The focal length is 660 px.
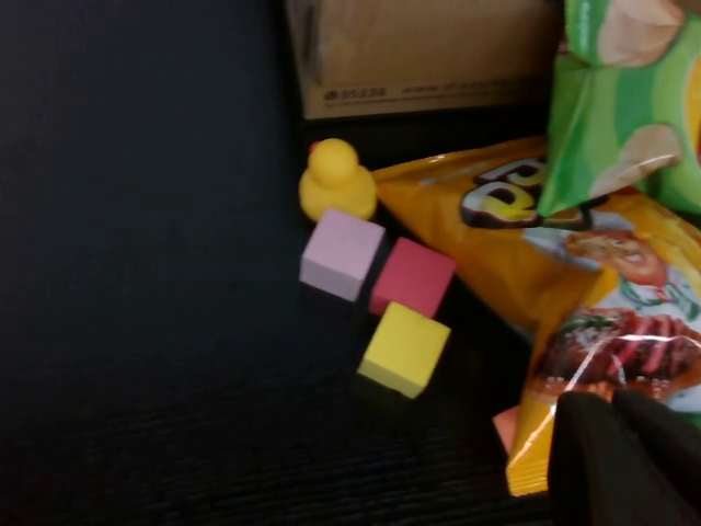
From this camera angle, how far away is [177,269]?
398 millimetres

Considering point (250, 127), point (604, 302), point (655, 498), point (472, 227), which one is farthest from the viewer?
point (250, 127)

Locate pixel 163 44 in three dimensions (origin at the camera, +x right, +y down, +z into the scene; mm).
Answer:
(-128, -160, 468)

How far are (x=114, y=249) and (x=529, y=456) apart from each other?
26.2 cm

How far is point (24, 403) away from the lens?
356mm

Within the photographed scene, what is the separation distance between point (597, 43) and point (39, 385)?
1.137 feet

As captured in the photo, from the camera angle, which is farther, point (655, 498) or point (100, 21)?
point (100, 21)

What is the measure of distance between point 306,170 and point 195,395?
163mm

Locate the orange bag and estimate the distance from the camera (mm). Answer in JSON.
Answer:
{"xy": [592, 330], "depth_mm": 286}

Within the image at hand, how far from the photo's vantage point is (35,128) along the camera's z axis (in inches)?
16.86

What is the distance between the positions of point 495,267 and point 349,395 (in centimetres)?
10.9

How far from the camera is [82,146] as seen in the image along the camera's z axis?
0.43 meters

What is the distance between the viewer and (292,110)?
458 mm

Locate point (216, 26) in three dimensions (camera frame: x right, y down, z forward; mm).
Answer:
(-94, -177, 481)

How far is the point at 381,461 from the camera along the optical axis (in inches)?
14.17

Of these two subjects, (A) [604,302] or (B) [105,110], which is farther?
(B) [105,110]

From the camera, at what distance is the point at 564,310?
0.999 ft

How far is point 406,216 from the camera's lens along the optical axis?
408mm
